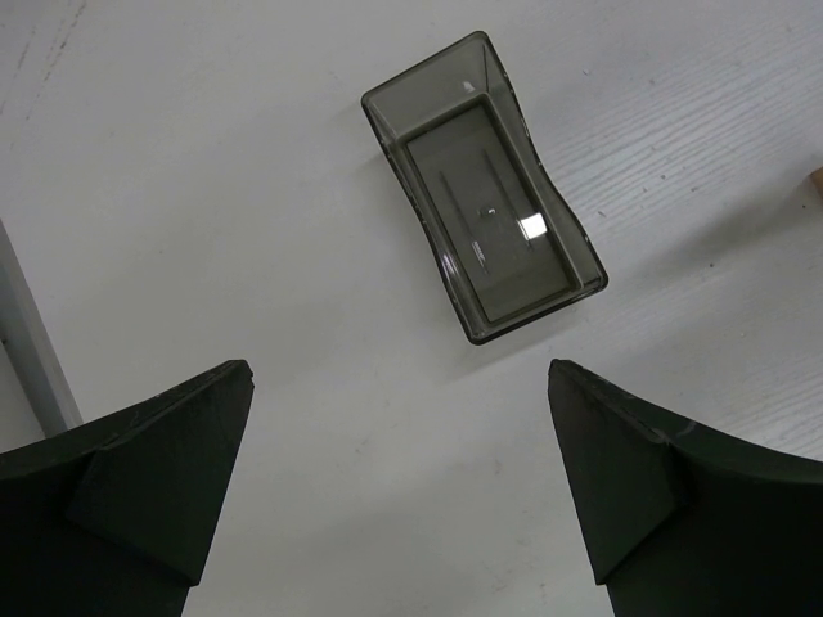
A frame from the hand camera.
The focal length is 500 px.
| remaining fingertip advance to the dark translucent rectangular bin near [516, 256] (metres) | 0.158 |
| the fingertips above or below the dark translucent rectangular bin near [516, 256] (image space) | below |
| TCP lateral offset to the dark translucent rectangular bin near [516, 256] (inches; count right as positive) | 2.9 |
